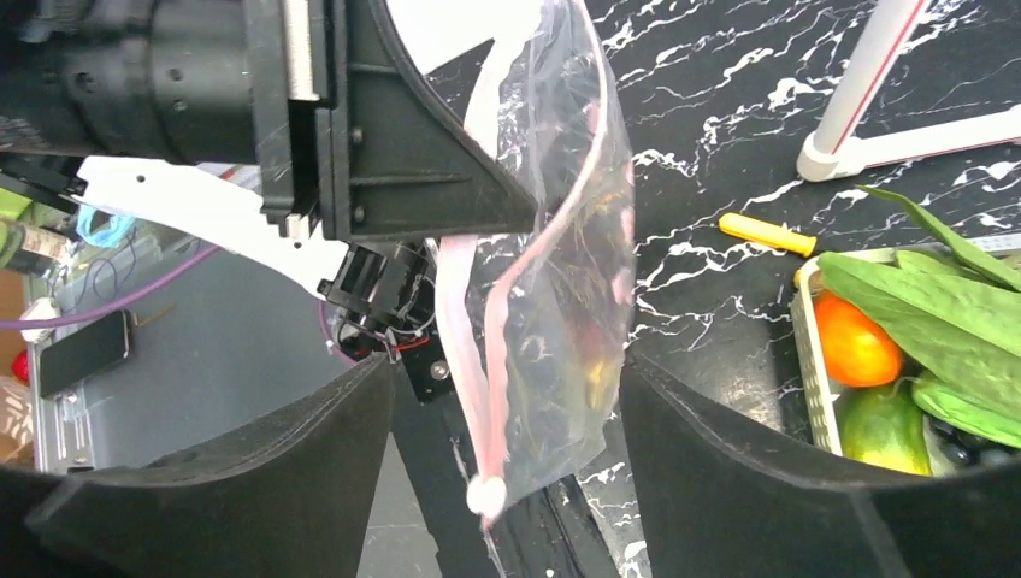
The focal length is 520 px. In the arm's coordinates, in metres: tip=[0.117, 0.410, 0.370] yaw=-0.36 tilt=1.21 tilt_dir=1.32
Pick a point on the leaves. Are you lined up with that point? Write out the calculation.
Leaves: at (951, 300)
Going straight down, the gripper lands at: (559, 396)
Gap right in the image ≈ 0.219 m
Gap up in the image ≈ 0.065 m
Image right, in the arm's axes = (cos(yaw), sin(yaw)) = (cos(-0.36), sin(-0.36)) = (0.936, -0.352)
Image up, in the arm's axes = (-sin(yaw), cos(yaw)) = (0.352, 0.936)
Move = gap right * image right + gap up * image up = 0.219 * (0.936, -0.352) + 0.065 * (0.352, 0.936) = (0.228, -0.016) m
Goal = tip + move = (0.117, 0.410) + (0.228, -0.016) = (0.345, 0.394) m
Distance to move = sqrt(0.228^2 + (-0.016)^2) = 0.229 m
Lined up (within 0.02 m)? 0.229 >= 0.02, so no
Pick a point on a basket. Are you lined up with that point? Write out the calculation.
Basket: at (807, 349)
Going straight down, the gripper lands at: (559, 396)
Gap right in the image ≈ 0.152 m
Gap up in the image ≈ 0.055 m
Image right, in the arm's axes = (cos(yaw), sin(yaw)) = (cos(-0.36), sin(-0.36)) = (0.936, -0.352)
Image up, in the arm's axes = (-sin(yaw), cos(yaw)) = (0.352, 0.936)
Move = gap right * image right + gap up * image up = 0.152 * (0.936, -0.352) + 0.055 * (0.352, 0.936) = (0.162, -0.002) m
Goal = tip + move = (0.117, 0.410) + (0.162, -0.002) = (0.279, 0.408) m
Distance to move = sqrt(0.162^2 + (-0.002)^2) = 0.162 m
Lined up (within 0.02 m)? 0.162 >= 0.02, so no
